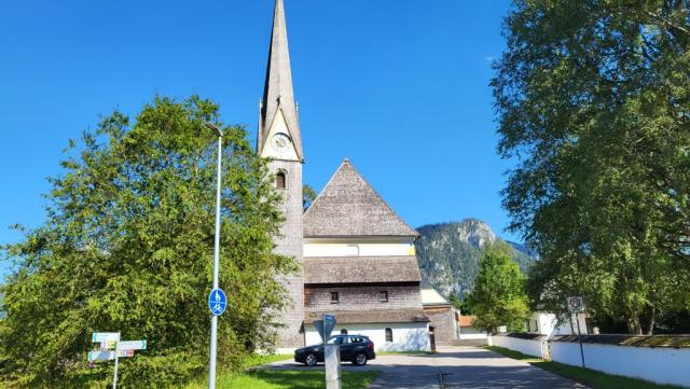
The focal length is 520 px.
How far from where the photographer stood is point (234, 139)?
20281 mm

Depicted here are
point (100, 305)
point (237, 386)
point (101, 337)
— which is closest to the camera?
point (101, 337)

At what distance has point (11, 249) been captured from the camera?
1652 cm

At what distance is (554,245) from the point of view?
691 inches

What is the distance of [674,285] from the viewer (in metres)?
17.5

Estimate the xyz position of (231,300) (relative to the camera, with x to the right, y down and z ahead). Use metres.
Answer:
(-3.89, 3.61, 17.94)

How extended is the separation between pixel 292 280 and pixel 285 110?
14.5 meters

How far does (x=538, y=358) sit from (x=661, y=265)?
17.4m

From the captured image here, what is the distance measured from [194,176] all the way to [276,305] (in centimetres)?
686

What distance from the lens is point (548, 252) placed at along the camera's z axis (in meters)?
17.7

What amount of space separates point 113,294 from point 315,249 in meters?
29.8

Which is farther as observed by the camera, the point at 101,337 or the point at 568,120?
the point at 568,120

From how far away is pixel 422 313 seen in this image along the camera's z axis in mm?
42594

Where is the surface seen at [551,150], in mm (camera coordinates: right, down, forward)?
(7061, -1512, 17953)

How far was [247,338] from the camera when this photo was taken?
2073 centimetres

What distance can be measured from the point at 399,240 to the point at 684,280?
2947cm

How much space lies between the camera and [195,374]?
17594 mm

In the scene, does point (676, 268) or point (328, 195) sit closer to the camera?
point (676, 268)

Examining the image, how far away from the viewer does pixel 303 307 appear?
41.0m

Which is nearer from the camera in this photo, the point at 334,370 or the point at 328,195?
the point at 334,370

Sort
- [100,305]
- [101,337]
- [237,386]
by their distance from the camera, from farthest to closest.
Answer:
[237,386], [100,305], [101,337]

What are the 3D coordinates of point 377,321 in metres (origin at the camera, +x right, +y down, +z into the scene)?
(2.58, 9.98, 41.19)

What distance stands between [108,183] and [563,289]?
2003cm
